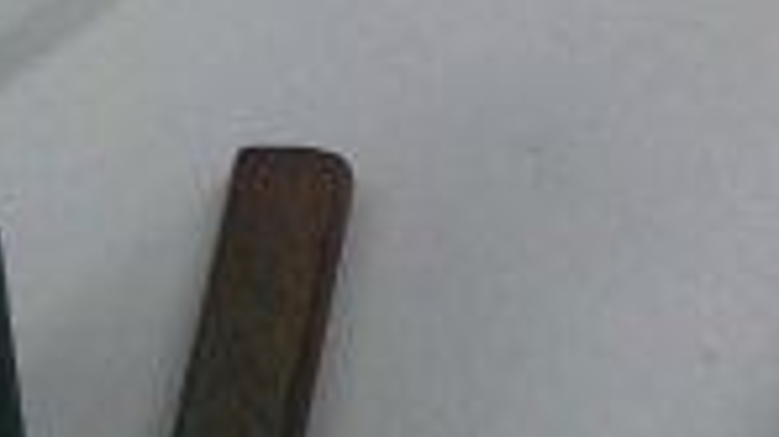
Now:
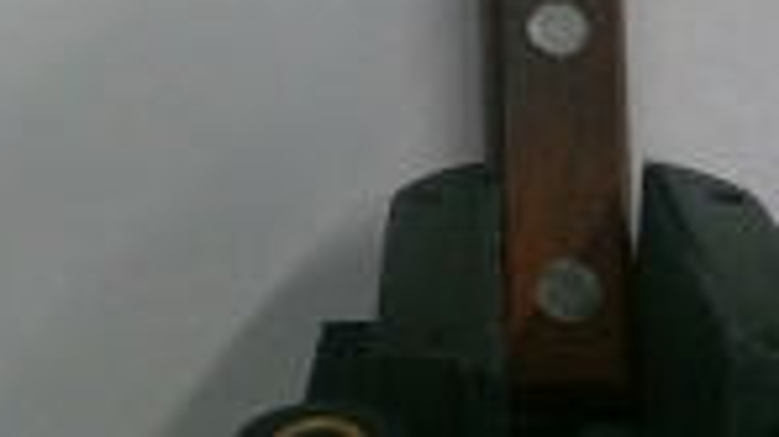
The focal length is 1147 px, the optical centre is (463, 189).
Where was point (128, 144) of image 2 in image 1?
out of view
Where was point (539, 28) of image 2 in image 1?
out of view
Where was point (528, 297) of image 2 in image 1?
out of view
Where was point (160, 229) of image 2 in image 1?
out of view
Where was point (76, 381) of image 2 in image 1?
out of view
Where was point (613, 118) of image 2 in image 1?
out of view
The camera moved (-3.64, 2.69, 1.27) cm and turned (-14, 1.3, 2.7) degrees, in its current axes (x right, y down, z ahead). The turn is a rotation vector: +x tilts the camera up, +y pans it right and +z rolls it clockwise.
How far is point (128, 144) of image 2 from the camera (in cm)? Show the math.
Match in image 1: out of view, so can't triangulate
Depth: about 12.0 cm
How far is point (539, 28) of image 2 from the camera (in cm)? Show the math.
Match in image 1: out of view, so can't triangulate
Depth: about 10.3 cm
